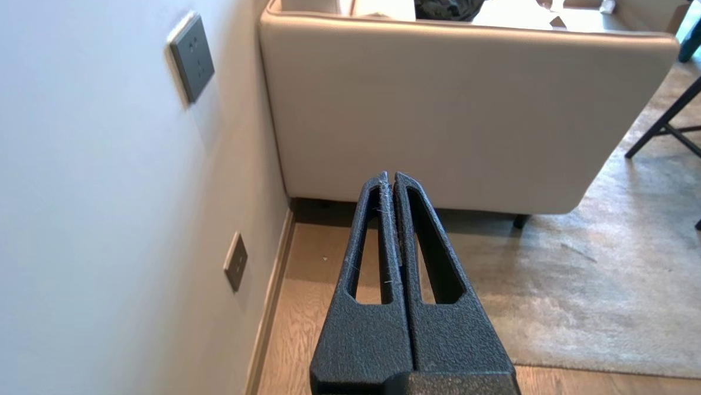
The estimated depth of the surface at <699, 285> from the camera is 44.4 in.
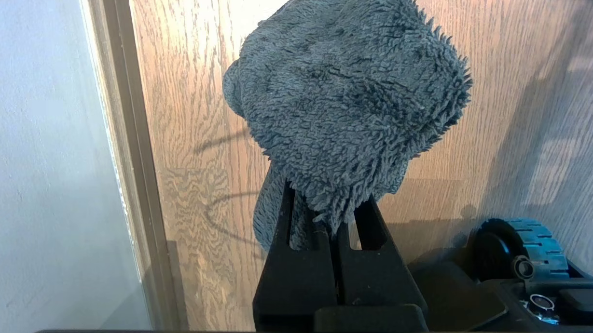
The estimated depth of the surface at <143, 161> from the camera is 18.4 in.
